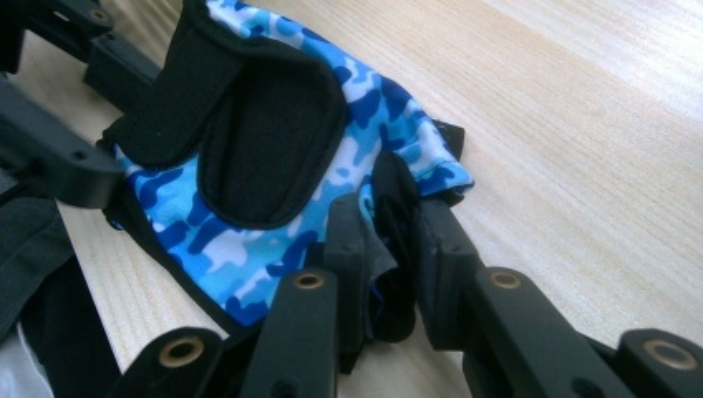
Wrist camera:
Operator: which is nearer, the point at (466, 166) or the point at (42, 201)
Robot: the point at (466, 166)
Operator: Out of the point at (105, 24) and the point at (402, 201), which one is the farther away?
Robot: the point at (105, 24)
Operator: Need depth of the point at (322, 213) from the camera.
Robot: about 90 millimeters
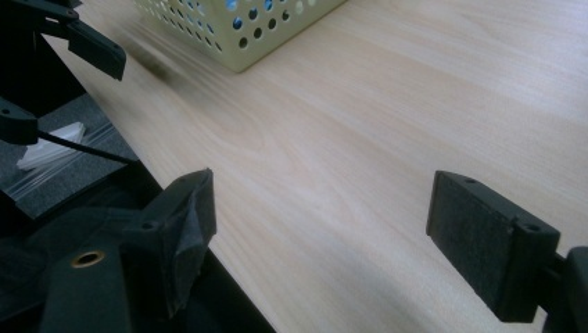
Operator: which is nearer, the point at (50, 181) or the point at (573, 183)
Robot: the point at (573, 183)
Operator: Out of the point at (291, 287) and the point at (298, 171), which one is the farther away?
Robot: the point at (298, 171)
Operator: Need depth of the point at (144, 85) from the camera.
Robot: about 262 millimeters
